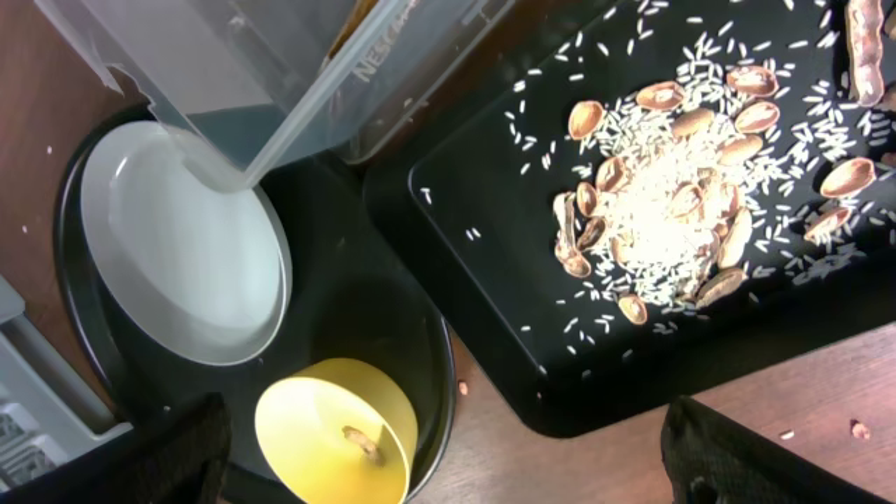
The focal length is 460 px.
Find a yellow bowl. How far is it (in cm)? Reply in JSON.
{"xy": [333, 413], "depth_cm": 35.2}
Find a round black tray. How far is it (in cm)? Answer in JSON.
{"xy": [361, 315], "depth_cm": 32.1}
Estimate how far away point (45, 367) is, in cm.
44.8
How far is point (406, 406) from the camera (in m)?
0.320
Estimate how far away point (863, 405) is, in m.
0.238
